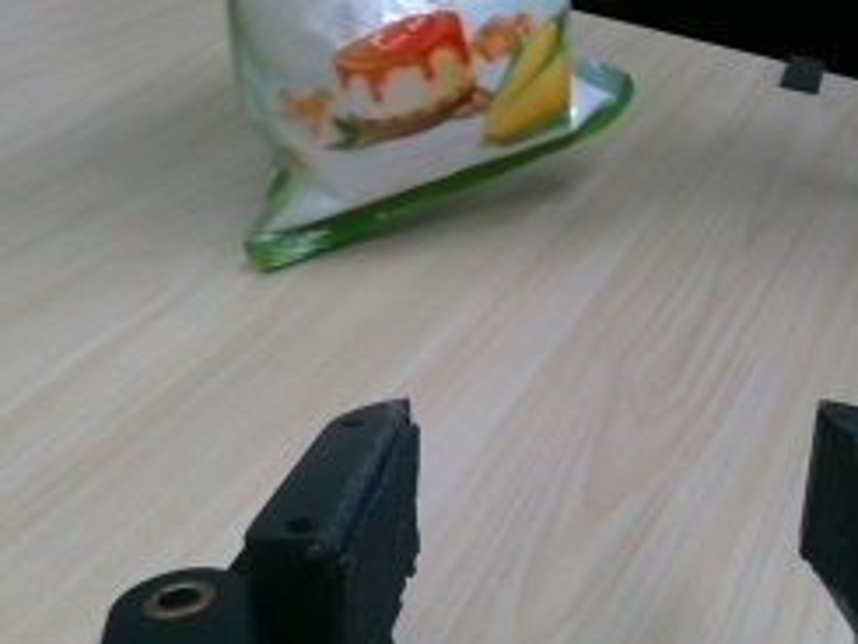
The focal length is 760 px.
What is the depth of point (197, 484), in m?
0.195
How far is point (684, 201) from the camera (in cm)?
31.7
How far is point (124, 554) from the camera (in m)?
0.179
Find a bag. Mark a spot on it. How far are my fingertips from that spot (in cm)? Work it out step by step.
Where the fingertips would meet: at (615, 453), depth: about 11.2 cm
Bag: at (414, 89), depth: about 24.7 cm
Ahead = object depth - fingertip depth = 24.7 - 11.2 = 13.5 cm
Right of the fingertips: about -5.3 cm
Down from the fingertips: about -11.1 cm
Distance = sqrt(ahead^2 + right^2 + down^2) = sqrt(13.5^2 + (-5.3)^2 + (-11.1)^2) = 18.3 cm
